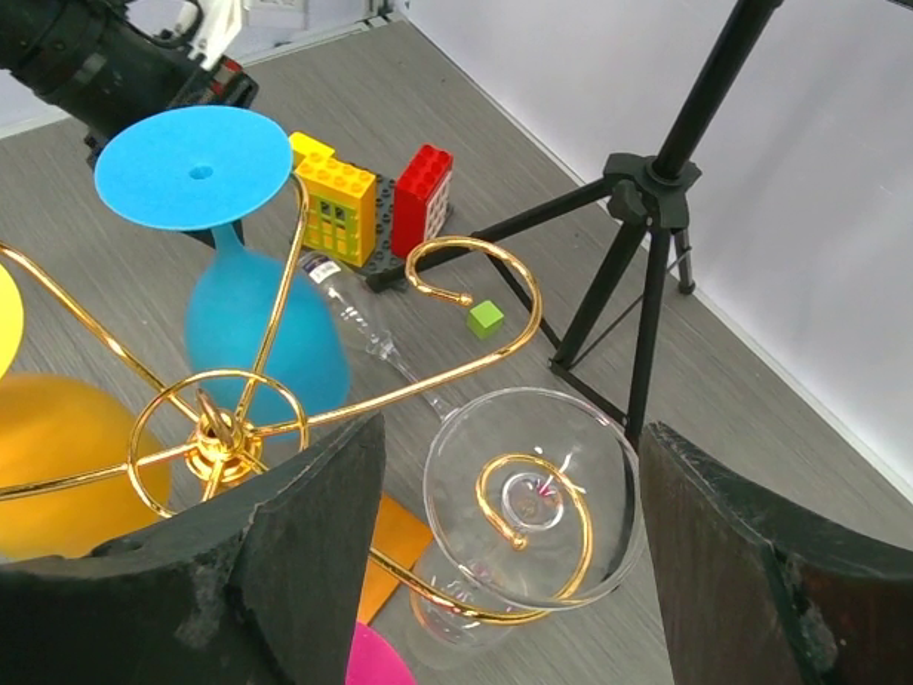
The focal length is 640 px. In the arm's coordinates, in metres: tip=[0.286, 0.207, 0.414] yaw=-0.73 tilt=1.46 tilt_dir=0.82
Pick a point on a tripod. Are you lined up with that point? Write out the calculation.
Tripod: at (643, 184)
Spot straight below the gripper: (465, 520)
Error right in the picture ~ 0.109 m
Error up in the picture ~ 0.245 m
Picture right, in the arm's axes = (cos(yaw), sin(yaw)) = (cos(-0.73), sin(-0.73)) = (0.745, -0.667)
Picture up, in the arm's axes = (-sin(yaw), cos(yaw)) = (0.667, 0.745)
Move = error right * picture right + error up * picture up = 0.109 * (0.745, -0.667) + 0.245 * (0.667, 0.745) = (0.245, 0.110) m
Target = tip + move = (0.286, 0.207) + (0.245, 0.110) = (0.531, 0.317) m
Length of the move = sqrt(0.245**2 + 0.110**2) = 0.269 m
Lined up (within 0.02 m)? 0.269 >= 0.02, so no
